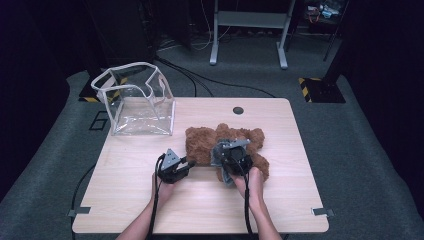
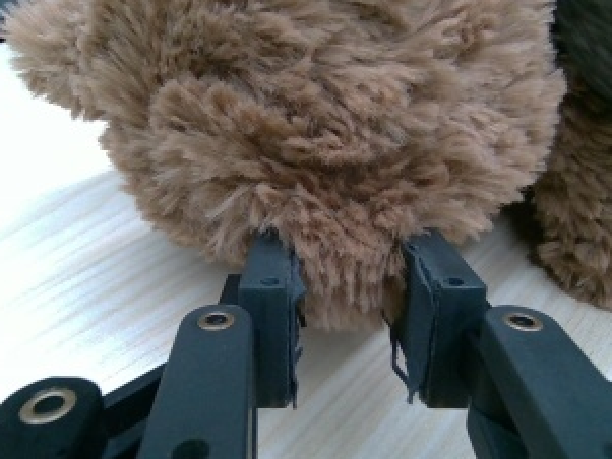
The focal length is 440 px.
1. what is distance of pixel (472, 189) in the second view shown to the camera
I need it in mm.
86
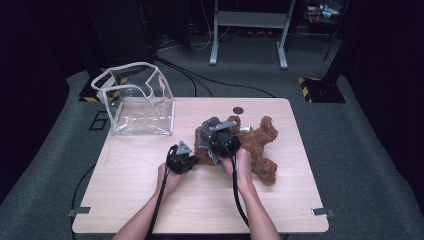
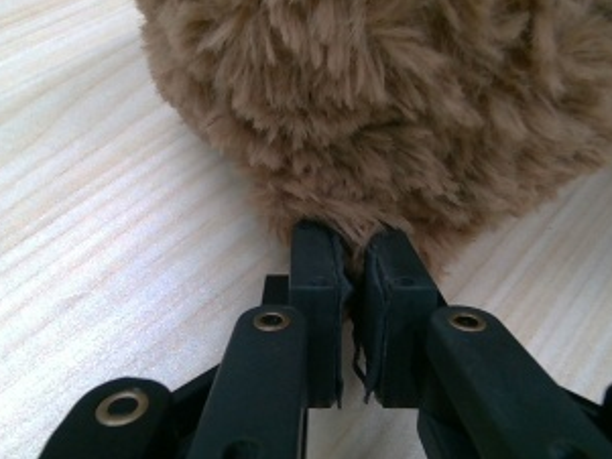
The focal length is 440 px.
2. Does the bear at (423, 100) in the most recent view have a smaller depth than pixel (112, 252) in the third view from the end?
Yes.
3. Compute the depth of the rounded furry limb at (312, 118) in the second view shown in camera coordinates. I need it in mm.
77
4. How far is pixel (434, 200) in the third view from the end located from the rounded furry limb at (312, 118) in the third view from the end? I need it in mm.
28
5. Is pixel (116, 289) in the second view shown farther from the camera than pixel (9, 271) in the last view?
Yes.
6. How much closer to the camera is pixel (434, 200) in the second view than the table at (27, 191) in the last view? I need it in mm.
45
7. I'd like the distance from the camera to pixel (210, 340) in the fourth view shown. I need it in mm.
108
